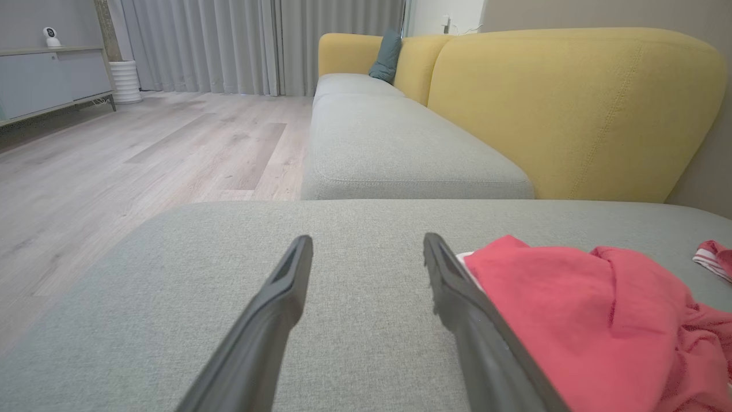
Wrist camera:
The spot at x=591, y=112 is how far from the camera? (Unit: inches)
Answer:
23.3 inches
Need to know the nearer one: the spot at x=291, y=354 or the spot at x=408, y=215.
Answer:
The spot at x=291, y=354
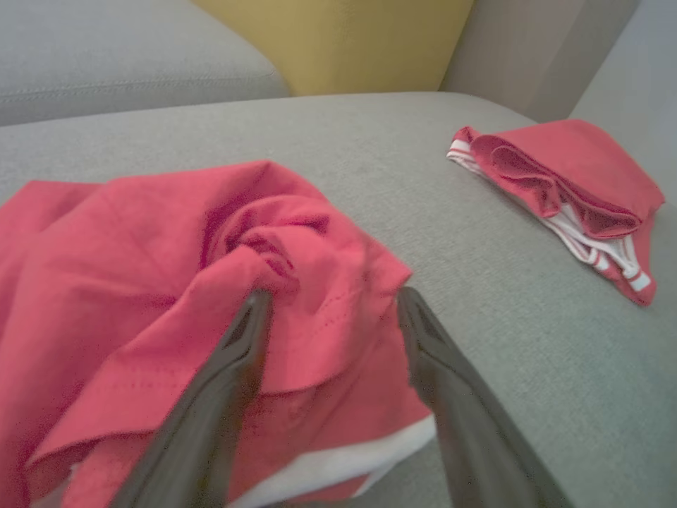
The spot at x=247, y=173 is how far from the camera? (Unit: inches)
Answer:
4.4 inches
Need to know the nearer one: the spot at x=256, y=307 or the spot at x=627, y=397.
Answer:
The spot at x=256, y=307
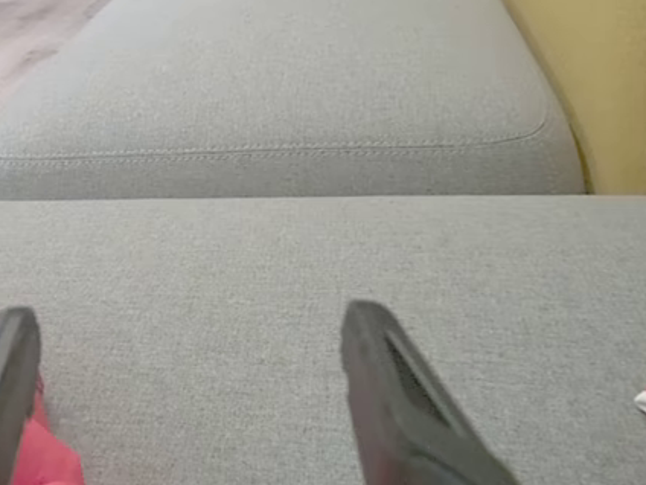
The spot at x=51, y=319 is how far from the camera? (Unit: inches)
Answer:
13.7 inches
Need to know the nearer one: the spot at x=238, y=150 or the spot at x=364, y=281.
Answer:
The spot at x=364, y=281
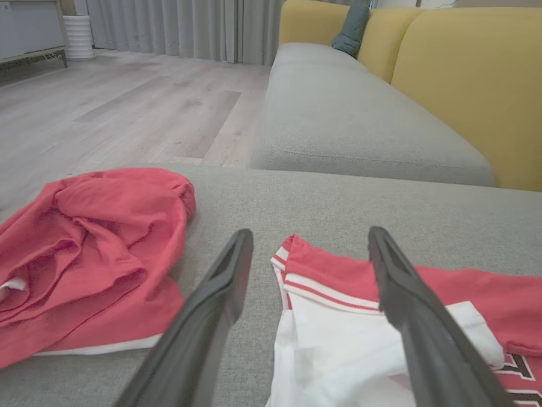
The spot at x=280, y=78 is how far from the camera? (Unit: inches)
Answer:
45.9 inches
Need to know the nearer one: the spot at x=193, y=133 or the spot at x=165, y=65.
Answer:
The spot at x=193, y=133
